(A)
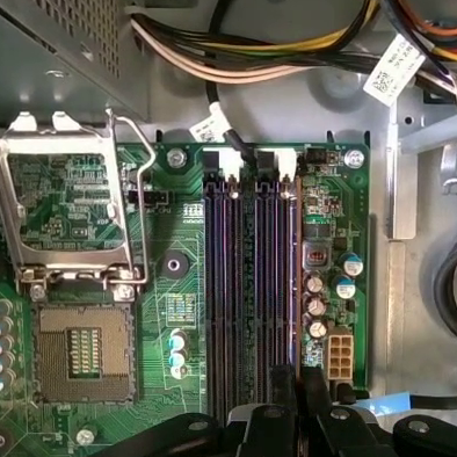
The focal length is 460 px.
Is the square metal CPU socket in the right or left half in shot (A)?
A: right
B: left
B
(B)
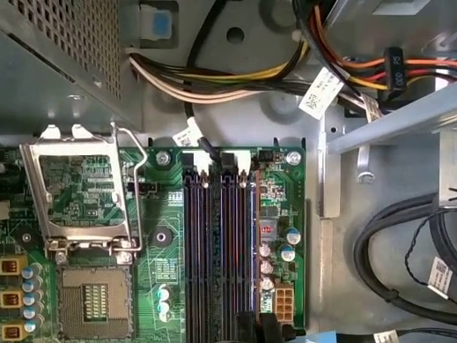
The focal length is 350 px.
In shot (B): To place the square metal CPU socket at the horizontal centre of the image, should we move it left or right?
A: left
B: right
B
